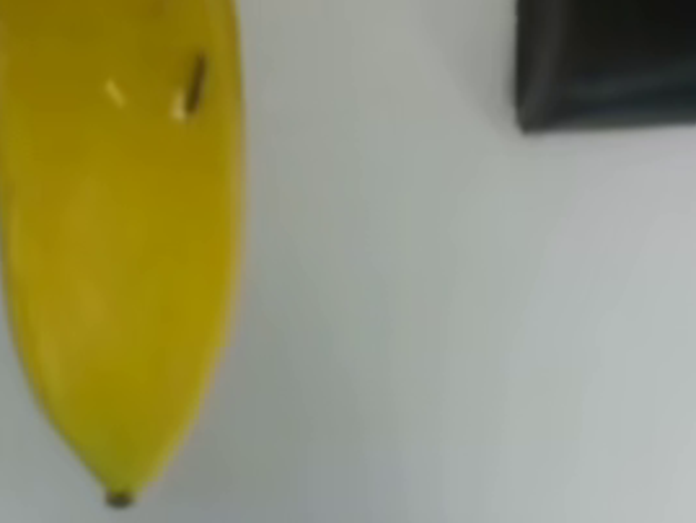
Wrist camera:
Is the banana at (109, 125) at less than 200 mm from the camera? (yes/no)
No.
